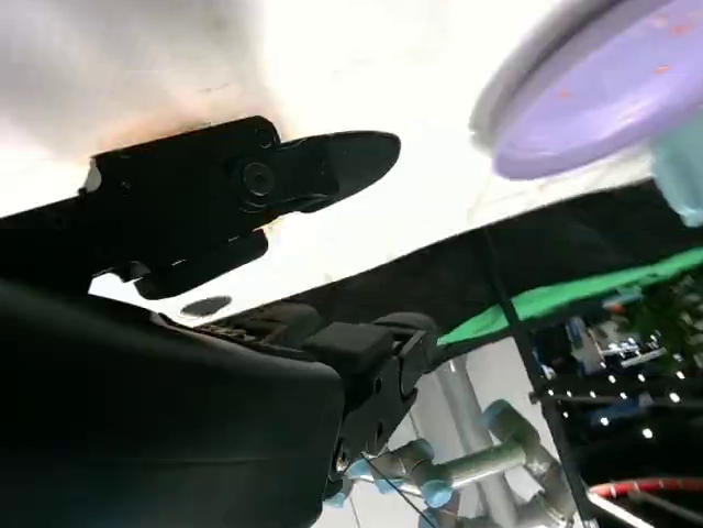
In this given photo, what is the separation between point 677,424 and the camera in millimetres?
4329

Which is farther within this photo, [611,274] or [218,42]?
[611,274]

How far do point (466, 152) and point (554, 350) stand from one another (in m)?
3.77

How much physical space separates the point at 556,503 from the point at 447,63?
1610 millimetres

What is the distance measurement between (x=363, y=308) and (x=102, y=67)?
715 mm

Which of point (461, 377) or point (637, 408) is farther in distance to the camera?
point (637, 408)

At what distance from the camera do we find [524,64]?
250 millimetres

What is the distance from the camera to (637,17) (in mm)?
201

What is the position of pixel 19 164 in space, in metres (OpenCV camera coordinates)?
(-0.154, -0.048, 0.197)

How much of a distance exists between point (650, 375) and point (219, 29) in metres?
5.33

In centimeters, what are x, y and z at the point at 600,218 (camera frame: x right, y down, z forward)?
(51.4, -10.3, 88.5)

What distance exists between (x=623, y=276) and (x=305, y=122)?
35.45 inches

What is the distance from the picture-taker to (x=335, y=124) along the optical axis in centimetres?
25.2

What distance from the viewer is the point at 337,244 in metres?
0.46

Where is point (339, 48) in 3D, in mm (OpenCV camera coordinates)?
(-6, -101, 197)

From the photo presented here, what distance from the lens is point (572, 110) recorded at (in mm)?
319

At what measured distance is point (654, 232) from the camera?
2.808 feet

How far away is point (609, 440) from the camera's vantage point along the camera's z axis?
186.57 inches

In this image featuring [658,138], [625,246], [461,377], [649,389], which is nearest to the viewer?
[658,138]

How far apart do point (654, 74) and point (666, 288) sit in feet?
13.97

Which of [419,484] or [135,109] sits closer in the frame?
[135,109]

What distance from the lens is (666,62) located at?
29.3 cm

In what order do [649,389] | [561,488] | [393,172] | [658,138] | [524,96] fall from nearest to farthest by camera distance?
[524,96] < [393,172] < [658,138] < [561,488] < [649,389]
